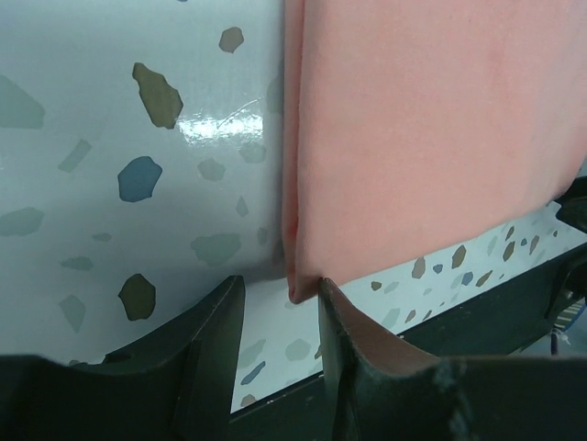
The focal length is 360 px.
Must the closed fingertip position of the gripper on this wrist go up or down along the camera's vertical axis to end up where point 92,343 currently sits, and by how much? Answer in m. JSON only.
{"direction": "down", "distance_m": 0.019}

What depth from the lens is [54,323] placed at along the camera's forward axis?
117mm

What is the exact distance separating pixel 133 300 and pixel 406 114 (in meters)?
0.127

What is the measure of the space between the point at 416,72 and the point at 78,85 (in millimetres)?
115

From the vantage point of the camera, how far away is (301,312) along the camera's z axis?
0.596 feet

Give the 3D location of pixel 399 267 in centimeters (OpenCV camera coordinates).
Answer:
(5.9, 2.6, 21.1)

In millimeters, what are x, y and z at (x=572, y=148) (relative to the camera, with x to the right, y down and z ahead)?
(176, -48, 228)

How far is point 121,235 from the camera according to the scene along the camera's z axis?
117 mm

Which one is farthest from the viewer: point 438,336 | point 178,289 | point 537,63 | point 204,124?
point 438,336

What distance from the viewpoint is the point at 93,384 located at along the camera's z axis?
42mm

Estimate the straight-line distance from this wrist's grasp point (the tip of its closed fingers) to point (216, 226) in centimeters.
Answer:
3.5

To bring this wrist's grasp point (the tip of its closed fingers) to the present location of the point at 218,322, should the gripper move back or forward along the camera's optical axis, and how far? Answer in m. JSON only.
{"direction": "back", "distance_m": 0.052}

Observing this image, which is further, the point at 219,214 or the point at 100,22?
the point at 219,214

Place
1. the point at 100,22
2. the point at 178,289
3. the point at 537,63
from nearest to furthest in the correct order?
1. the point at 100,22
2. the point at 178,289
3. the point at 537,63

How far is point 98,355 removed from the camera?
0.131m

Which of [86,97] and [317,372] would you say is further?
[317,372]

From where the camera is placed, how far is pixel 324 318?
0.374 ft

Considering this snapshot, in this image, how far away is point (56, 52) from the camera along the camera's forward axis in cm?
8.9

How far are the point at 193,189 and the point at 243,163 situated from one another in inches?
0.79

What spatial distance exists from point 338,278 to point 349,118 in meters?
0.068

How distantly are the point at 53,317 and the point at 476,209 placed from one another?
196mm

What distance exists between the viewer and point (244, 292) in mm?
141

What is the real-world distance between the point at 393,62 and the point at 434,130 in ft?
0.129

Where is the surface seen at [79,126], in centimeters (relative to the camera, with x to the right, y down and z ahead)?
(-6.1, -2.7, 9.8)

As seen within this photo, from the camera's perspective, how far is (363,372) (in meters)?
0.055

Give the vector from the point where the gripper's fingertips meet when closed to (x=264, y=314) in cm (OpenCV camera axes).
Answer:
(-0.8, 1.8, 2.0)

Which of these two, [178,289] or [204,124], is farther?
[178,289]
